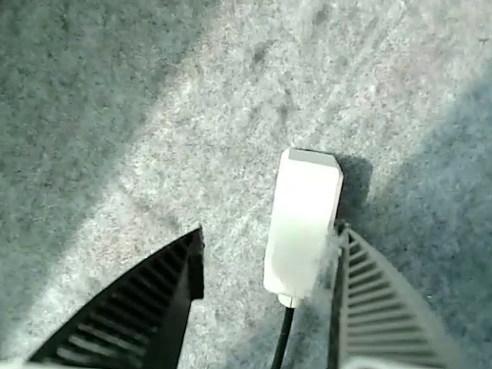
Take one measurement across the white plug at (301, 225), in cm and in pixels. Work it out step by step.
Actual span ~ 6.0 cm
Edge pixels: (288, 306), (314, 152)
Span in the image = sqrt((314 - 288)**2 + (306 - 152)**2) = 156 px
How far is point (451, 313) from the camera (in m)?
0.179
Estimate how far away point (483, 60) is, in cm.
15.6
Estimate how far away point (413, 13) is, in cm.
15.5
